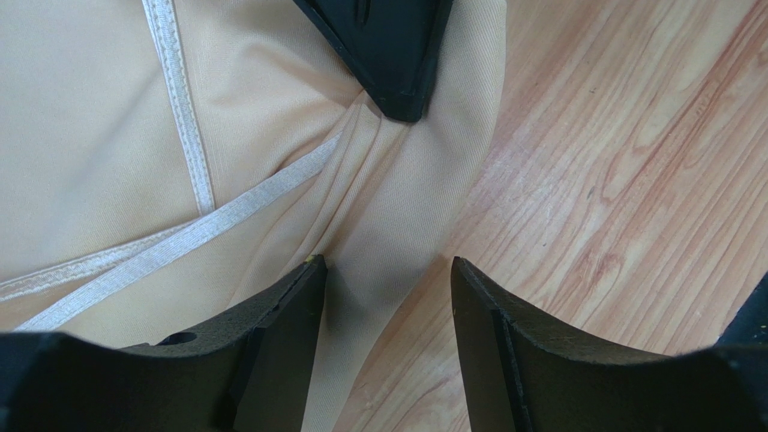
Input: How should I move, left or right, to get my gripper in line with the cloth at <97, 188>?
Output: left
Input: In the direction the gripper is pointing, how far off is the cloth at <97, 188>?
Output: approx. 0.030 meters
